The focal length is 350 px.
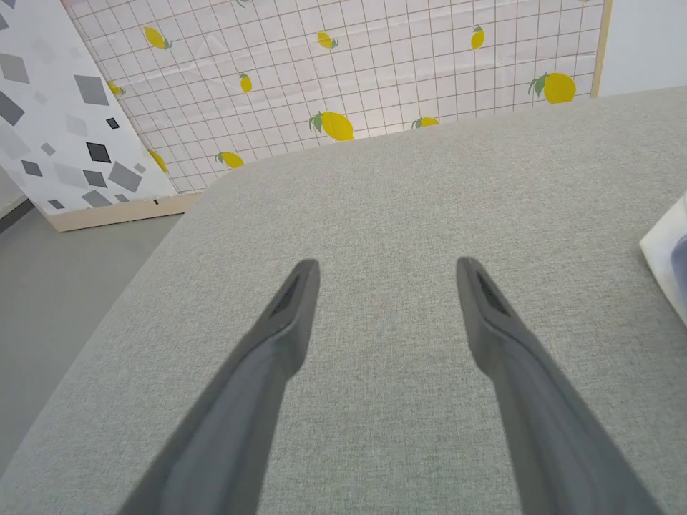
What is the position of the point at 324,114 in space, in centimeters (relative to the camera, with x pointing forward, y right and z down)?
(95.0, -5.2, -39.3)

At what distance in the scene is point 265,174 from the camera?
0.459 metres

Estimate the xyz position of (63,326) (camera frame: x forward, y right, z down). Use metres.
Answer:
(0.987, -0.756, 0.186)

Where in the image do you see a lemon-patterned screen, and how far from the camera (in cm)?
(361,79), 87.6 cm

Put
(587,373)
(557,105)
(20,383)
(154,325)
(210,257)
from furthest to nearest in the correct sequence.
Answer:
(20,383) → (557,105) → (210,257) → (154,325) → (587,373)

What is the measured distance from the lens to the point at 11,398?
0.842 meters

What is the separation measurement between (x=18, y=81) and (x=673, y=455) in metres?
1.452

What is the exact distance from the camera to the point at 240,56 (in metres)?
0.871

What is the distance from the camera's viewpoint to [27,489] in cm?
23.1

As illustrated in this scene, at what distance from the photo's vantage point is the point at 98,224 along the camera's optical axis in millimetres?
1338

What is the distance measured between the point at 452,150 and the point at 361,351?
25.3cm

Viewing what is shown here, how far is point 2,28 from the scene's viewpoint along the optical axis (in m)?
0.874

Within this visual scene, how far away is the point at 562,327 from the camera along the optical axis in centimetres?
19.0

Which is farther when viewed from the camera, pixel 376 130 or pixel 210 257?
pixel 376 130

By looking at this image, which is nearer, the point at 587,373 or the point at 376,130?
the point at 587,373

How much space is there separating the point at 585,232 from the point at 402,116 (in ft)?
2.603

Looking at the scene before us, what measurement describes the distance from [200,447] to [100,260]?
1.366 m

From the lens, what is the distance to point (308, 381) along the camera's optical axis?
217 mm
